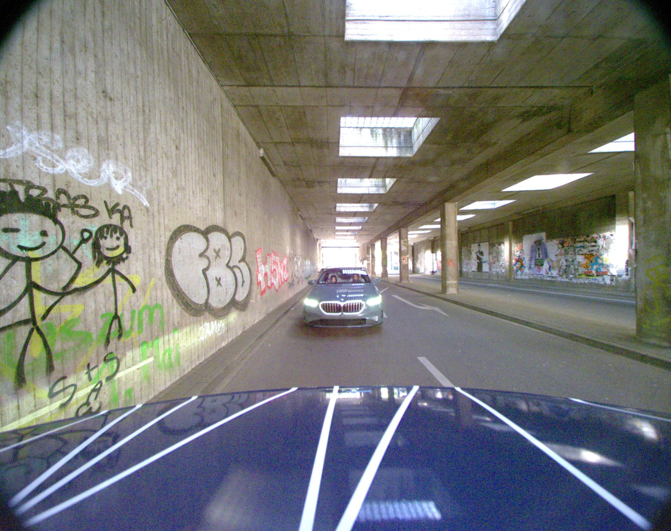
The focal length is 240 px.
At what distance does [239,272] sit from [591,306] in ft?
38.7

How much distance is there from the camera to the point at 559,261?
14.0m

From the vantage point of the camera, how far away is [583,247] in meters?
12.6

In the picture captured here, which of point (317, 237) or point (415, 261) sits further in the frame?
point (415, 261)

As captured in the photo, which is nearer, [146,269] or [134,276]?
[134,276]

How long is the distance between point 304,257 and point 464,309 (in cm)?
1119

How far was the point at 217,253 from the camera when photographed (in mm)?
4300

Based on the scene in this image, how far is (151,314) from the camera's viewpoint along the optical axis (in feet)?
9.03

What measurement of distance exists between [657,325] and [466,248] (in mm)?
22095

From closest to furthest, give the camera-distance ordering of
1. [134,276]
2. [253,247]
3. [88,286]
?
[88,286] → [134,276] → [253,247]

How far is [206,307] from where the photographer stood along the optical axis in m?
3.91

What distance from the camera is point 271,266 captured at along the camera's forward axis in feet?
26.0

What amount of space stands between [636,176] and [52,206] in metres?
7.41

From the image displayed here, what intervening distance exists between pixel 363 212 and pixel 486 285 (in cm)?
1062

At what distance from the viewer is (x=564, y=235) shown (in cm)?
1362

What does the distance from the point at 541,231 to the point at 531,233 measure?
0.89 m

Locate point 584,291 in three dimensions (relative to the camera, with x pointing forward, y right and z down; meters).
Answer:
(11.90, 12.53, 1.19)

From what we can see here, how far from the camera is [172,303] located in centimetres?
306

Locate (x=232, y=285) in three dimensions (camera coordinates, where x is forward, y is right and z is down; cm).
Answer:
(501, -221, 37)

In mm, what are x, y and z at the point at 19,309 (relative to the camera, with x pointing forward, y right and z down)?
(1600, -2152, 278)

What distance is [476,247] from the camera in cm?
2215

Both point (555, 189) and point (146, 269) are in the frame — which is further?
point (555, 189)

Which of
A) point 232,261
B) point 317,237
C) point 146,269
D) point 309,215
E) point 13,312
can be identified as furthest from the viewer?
point 317,237
